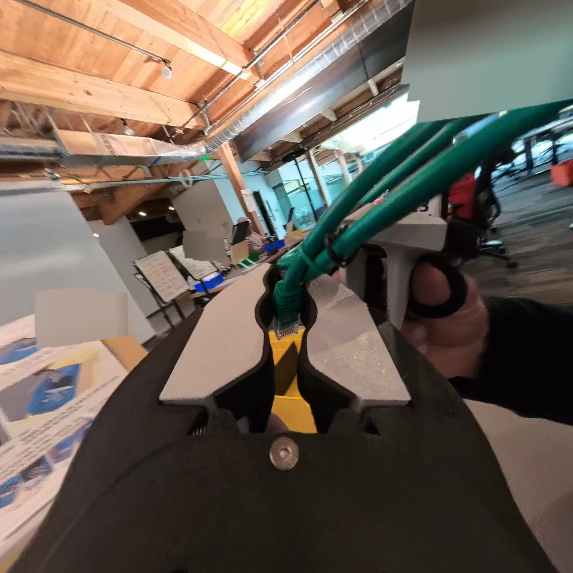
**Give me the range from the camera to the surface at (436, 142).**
approx. 3.1 inches

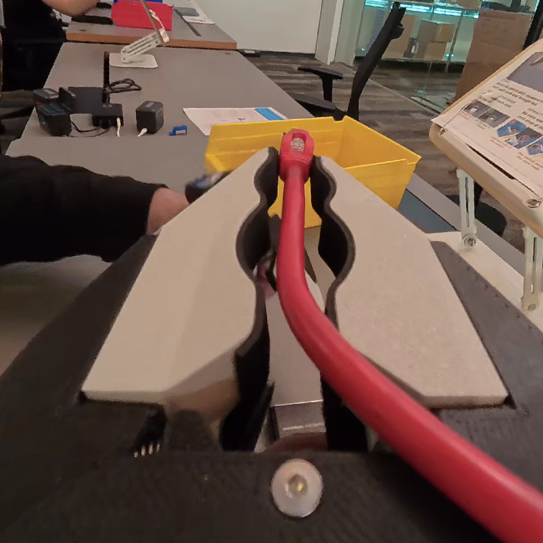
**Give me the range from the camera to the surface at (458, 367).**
approx. 2.7 inches

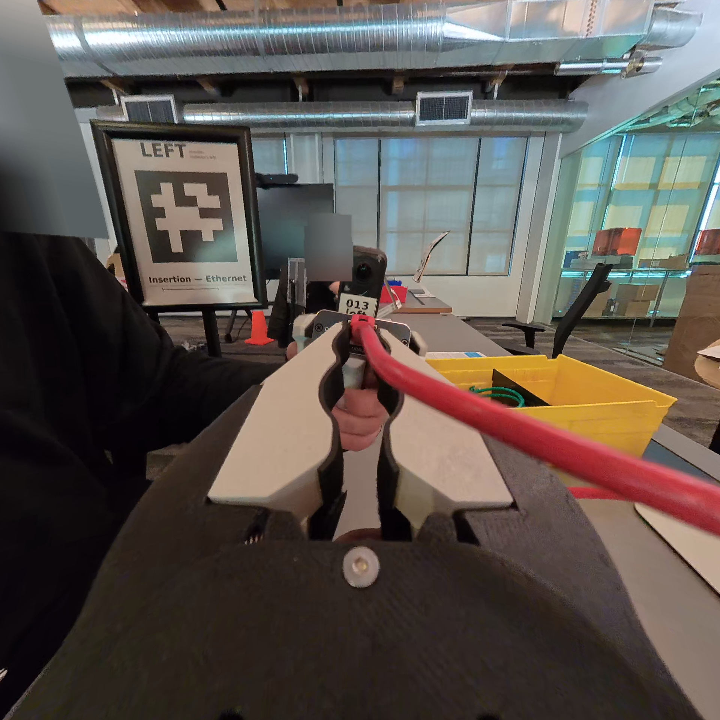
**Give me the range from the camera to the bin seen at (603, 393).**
approx. 19.7 inches

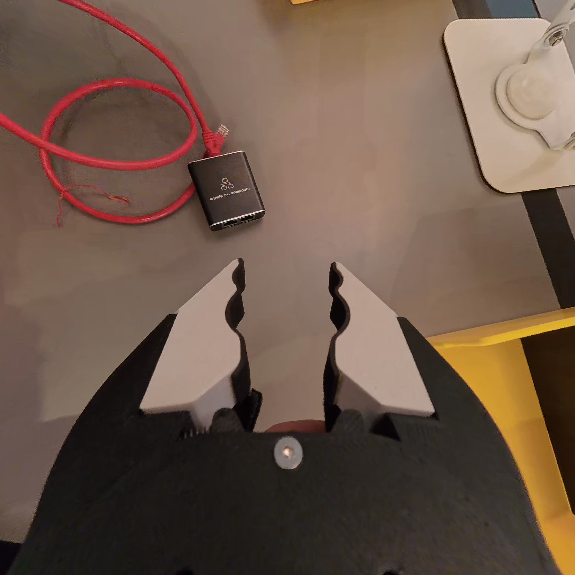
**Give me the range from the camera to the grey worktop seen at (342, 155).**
approx. 10.2 inches

